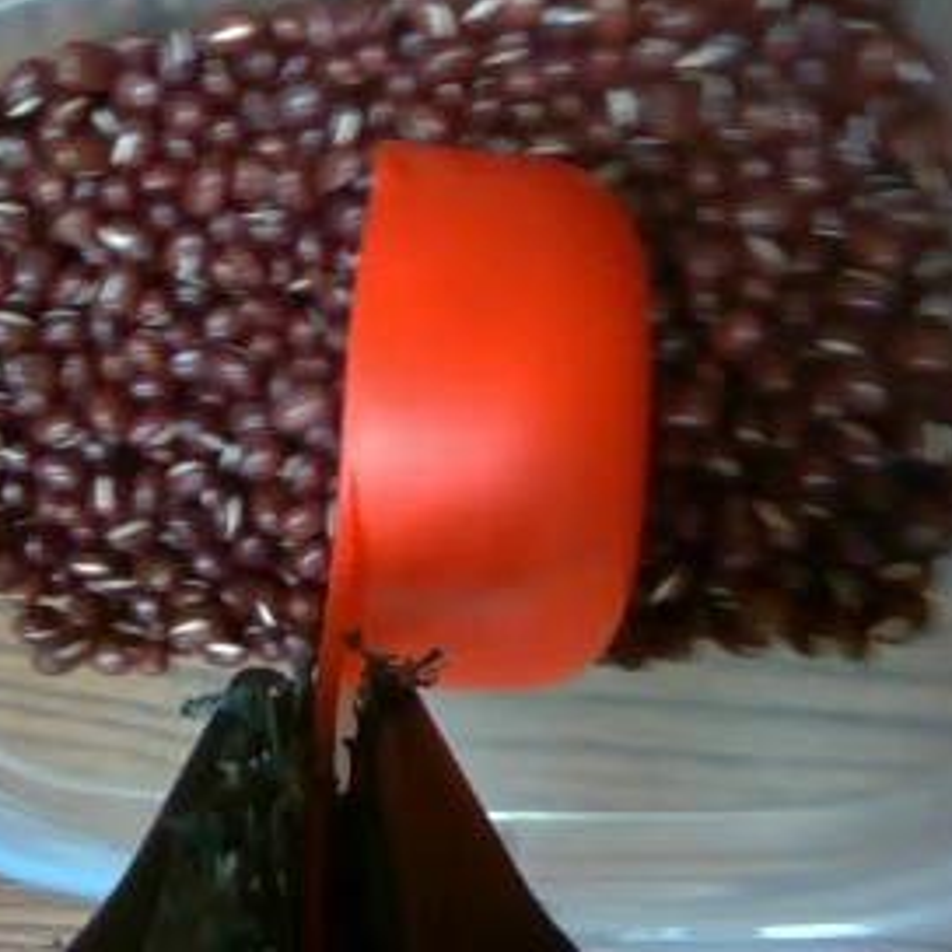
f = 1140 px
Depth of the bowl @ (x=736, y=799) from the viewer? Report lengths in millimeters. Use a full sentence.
Measured from the camera, the bowl @ (x=736, y=799) is 186mm away.
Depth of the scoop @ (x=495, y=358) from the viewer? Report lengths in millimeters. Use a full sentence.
Measured from the camera, the scoop @ (x=495, y=358) is 115mm away.
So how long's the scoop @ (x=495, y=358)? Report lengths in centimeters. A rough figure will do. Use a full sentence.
The actual length of the scoop @ (x=495, y=358) is close to 6cm.
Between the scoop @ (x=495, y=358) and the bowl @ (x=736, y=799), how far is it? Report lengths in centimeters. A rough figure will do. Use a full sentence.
distance from the bowl @ (x=736, y=799) to the scoop @ (x=495, y=358) is roughly 11cm
